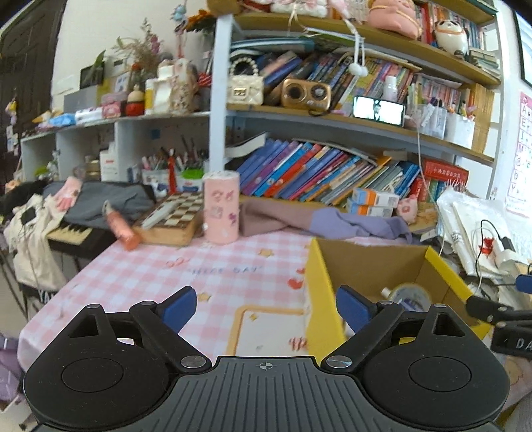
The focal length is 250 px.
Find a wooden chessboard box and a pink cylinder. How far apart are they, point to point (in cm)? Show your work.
Wooden chessboard box: at (176, 230), depth ≈ 52.5 cm
Pink cylinder: at (220, 185), depth ≈ 51.1 cm
Difference in the image plane ≈ 14.0 cm
Depth difference = 52.5 - 51.1 = 1.4 cm
Distance = sqrt(difference in the image plane^2 + depth difference^2) = sqrt(14.0^2 + 1.4^2) = 14.1 cm
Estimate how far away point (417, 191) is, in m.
0.698
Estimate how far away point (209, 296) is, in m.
0.403
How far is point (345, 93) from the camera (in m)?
0.620
